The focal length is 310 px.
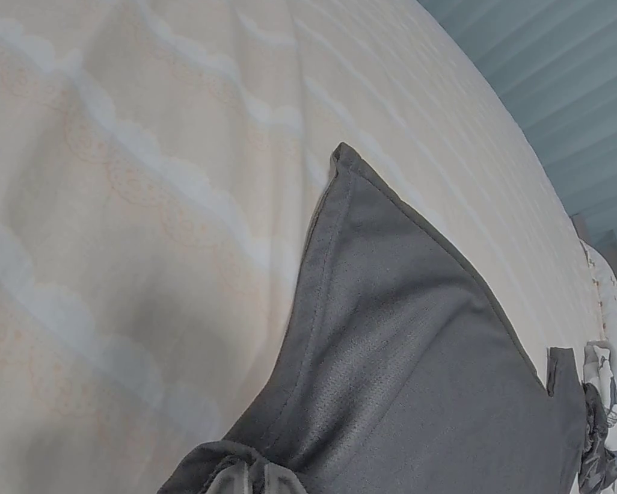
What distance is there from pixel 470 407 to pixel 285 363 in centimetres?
16.6

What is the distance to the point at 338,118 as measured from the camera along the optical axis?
0.752ft

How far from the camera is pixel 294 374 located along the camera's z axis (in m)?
0.117

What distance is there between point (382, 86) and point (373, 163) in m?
0.132

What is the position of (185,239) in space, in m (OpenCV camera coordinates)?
(-0.049, -0.004, 0.121)

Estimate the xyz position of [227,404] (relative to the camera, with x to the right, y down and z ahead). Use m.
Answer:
(-0.030, 0.058, 0.104)

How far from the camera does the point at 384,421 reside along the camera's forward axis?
0.143 meters

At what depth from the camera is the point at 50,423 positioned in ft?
0.216

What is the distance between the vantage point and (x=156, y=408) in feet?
0.291

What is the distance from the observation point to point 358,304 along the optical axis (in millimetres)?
160

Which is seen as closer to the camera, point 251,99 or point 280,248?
point 280,248

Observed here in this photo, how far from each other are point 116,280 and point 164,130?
76 millimetres

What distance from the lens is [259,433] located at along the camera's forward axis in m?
0.097

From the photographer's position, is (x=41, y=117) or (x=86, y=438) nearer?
(x=86, y=438)

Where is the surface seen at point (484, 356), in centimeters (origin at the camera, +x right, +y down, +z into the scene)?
(14.7, 8.3, 23.3)

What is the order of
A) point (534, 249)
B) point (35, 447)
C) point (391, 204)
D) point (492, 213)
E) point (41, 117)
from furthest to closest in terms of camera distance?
point (534, 249), point (492, 213), point (391, 204), point (41, 117), point (35, 447)

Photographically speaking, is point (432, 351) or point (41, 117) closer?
point (41, 117)

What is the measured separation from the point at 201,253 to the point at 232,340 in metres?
0.038

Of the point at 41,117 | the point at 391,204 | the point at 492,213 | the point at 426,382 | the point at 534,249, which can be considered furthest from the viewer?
the point at 534,249

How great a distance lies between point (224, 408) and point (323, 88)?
229 mm

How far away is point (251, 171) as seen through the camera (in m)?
0.157

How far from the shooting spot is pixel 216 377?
0.349 ft

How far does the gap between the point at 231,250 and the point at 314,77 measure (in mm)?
173
